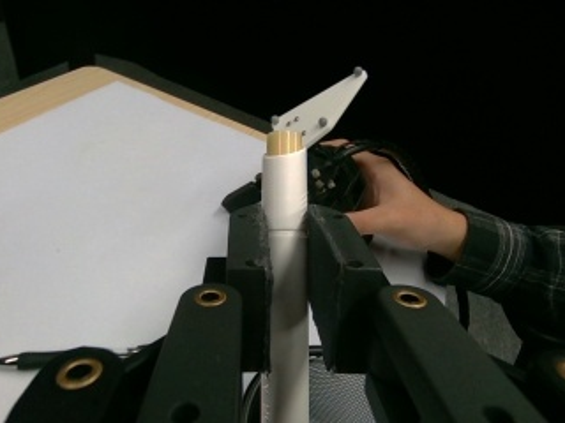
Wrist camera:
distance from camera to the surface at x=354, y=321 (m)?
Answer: 0.078 meters.
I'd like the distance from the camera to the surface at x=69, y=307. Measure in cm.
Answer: 28.1 centimeters.
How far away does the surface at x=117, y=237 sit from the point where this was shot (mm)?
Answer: 341 millimeters.
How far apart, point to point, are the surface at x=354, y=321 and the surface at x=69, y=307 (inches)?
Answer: 10.8 inches.
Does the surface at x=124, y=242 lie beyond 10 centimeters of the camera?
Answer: Yes.
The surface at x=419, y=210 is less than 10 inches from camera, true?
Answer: No.
